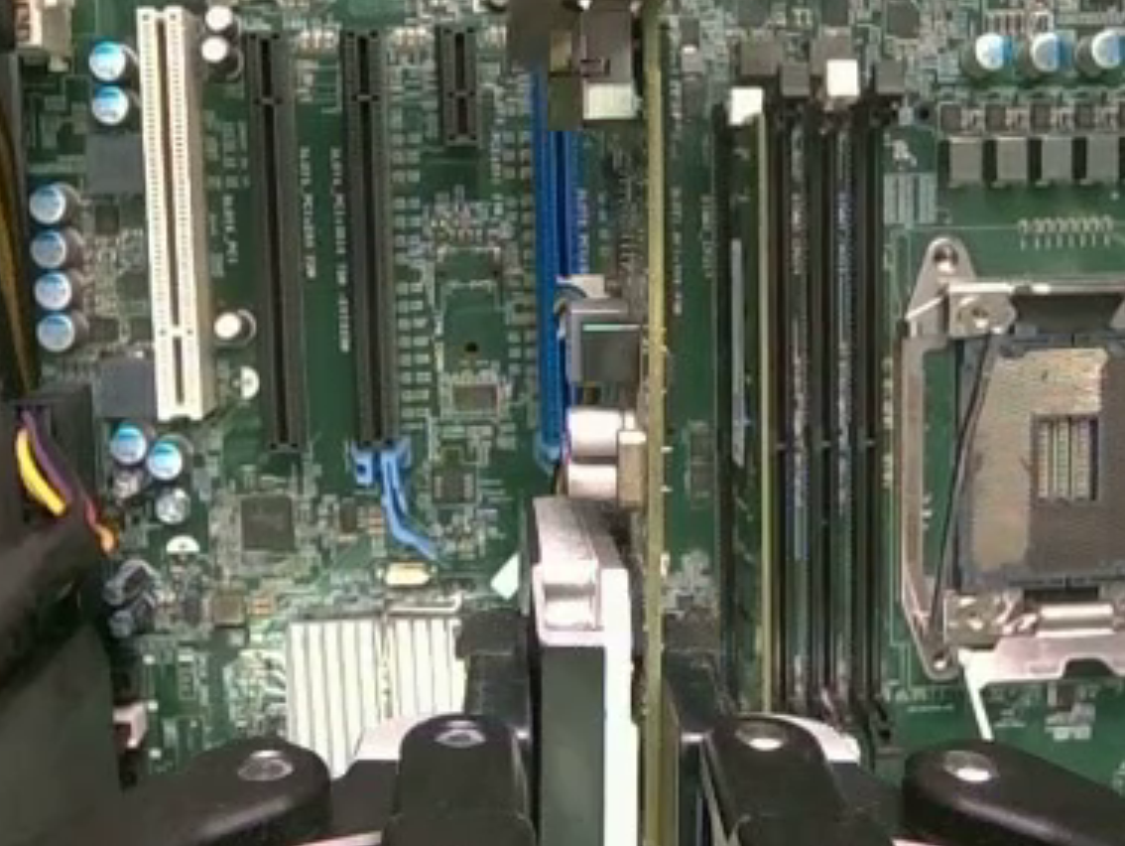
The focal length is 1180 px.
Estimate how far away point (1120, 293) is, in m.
0.27
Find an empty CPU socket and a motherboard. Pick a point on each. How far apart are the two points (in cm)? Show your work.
Empty CPU socket: pixel (1061, 454), depth ≈ 26.8 cm
Motherboard: pixel (376, 305), depth ≈ 25.5 cm
Offset in the image plane ≈ 15.9 cm
Depth offset = 26.8 - 25.5 = 1.3 cm
Distance = √(offset in the image plane² + depth offset²) = √(15.9² + 1.3²) = 16.0 cm
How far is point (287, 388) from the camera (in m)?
0.25
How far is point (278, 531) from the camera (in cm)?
26.2
